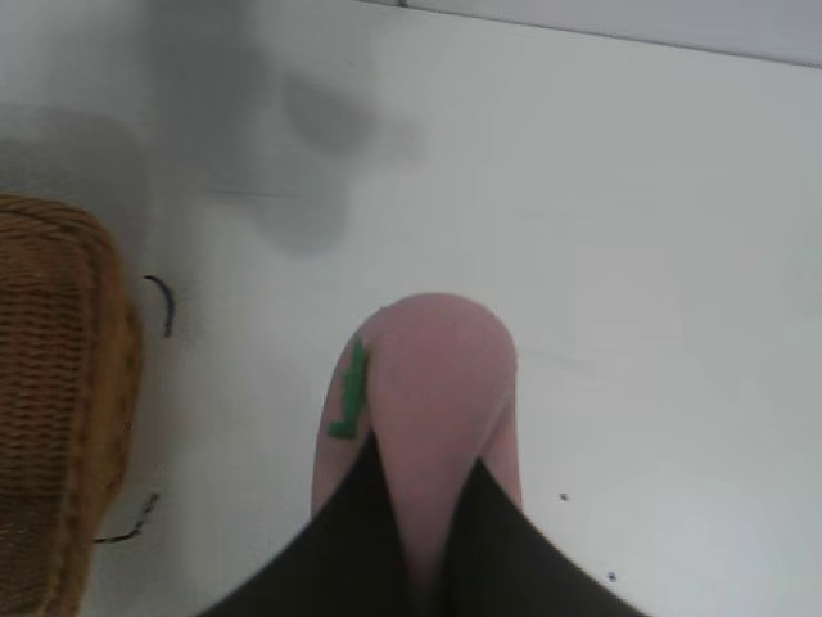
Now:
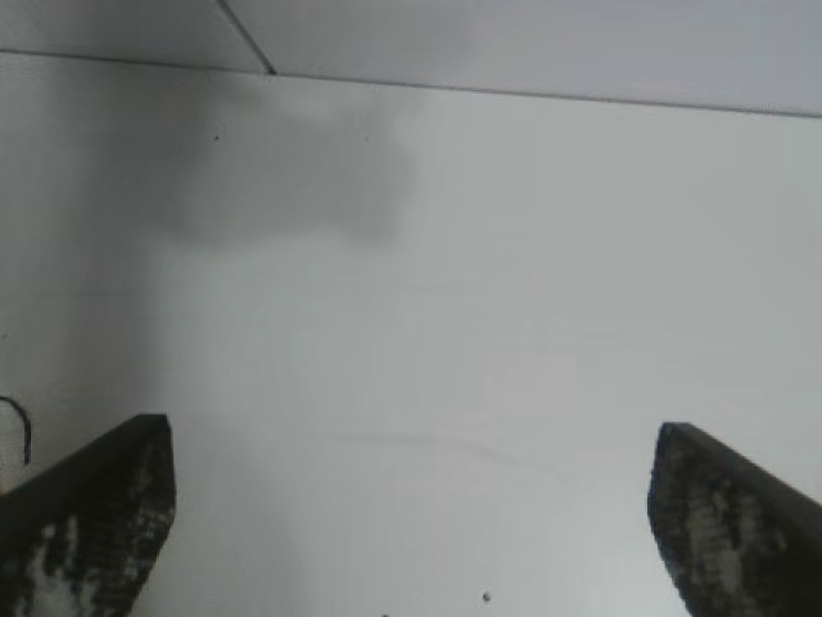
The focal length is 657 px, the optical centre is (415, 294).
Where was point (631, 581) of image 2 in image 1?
[715, 498]
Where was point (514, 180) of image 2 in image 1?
[649, 132]
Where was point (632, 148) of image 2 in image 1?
[760, 114]
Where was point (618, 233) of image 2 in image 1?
[739, 189]
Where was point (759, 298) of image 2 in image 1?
out of view
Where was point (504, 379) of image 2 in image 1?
[619, 308]
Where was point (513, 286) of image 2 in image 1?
[637, 226]
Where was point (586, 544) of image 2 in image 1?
[677, 461]
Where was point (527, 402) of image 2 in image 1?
[638, 331]
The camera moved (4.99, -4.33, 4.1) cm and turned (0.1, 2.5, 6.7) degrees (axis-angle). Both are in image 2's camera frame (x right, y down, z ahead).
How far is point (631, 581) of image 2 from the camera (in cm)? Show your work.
In image 1: (715, 498)
Lens distortion: small
With the camera's turn undone = (715, 498) rotated by (-0.1, -2.5, -6.7) degrees = (702, 461)
Disparity in y = 461 - 581 = -120 px
Pixels from centre = 461 - 294 = 167 px
Depth = (focal length * move down - pixels from centre * move ahead) / disparity = (657 * (-4.33) - 167 * 4.1) / (-120) = (-2844.81 - 684.7) / (-120) = -3529.51 / (-120) = 29.4 cm
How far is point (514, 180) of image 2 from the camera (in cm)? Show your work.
In image 1: (649, 132)
Lens distortion: small
With the camera's turn undone = (649, 132) rotated by (-0.1, -2.5, -6.7) degrees = (597, 111)
Disparity in x = 597 - 514 = 83 px
Pixels from centre = 597 - 415 = 182 px
Depth = (focal length * move right - pixels from centre * move ahead) / disparity = (657 * 4.99 - 182 * 4.1) / 83 = (3278.43 - 746.2) / 83 = 2532.23 / 83 = 30.5 cm
